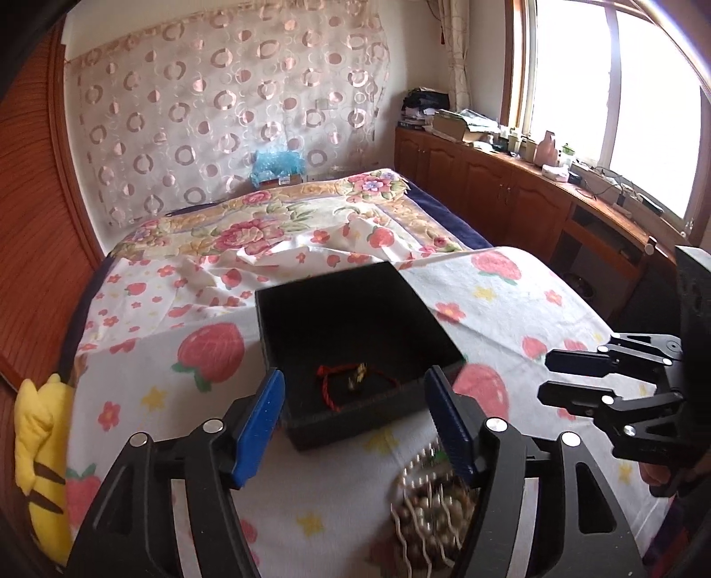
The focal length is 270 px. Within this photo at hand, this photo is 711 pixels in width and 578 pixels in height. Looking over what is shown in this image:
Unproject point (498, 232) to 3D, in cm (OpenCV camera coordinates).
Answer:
(82.1, -40.2, 137.9)

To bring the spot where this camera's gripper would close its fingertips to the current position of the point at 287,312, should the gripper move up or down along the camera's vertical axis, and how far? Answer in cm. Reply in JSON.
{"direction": "up", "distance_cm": 2.6}

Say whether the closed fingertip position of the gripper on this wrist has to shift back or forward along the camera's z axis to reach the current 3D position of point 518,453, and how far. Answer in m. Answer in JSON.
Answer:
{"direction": "back", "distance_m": 0.074}

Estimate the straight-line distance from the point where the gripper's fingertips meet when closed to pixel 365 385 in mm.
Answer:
97

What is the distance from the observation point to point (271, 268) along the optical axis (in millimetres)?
745

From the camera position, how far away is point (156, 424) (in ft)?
0.586

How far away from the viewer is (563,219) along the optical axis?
962 millimetres

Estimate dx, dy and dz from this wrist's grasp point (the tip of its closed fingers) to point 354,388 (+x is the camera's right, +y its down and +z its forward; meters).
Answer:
(0.000, 0.037, 0.088)

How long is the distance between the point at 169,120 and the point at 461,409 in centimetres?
204.7

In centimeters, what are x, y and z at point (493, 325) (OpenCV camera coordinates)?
(15.1, 2.5, 27.3)

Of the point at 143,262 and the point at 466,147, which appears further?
the point at 466,147

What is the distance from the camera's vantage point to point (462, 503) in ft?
0.420

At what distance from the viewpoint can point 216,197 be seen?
168.9cm

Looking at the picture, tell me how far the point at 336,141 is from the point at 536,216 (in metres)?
1.454

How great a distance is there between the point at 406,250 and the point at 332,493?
0.645 meters

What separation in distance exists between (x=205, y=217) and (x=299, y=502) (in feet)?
4.016

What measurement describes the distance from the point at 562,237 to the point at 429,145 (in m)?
1.103

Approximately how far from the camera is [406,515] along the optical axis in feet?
0.424

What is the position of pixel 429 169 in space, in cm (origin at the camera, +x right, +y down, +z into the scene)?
(52.6, -94.9, 173.5)

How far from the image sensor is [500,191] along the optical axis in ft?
4.147

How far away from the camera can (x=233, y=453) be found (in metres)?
0.065

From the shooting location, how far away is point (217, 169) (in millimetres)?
1566

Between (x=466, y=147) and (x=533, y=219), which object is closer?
(x=533, y=219)

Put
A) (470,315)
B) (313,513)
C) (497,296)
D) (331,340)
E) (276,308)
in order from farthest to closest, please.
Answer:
(497,296) > (470,315) > (331,340) > (276,308) > (313,513)

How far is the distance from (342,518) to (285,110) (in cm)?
206.4

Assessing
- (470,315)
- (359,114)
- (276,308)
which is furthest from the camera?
(359,114)

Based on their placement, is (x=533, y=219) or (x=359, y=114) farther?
(x=359, y=114)
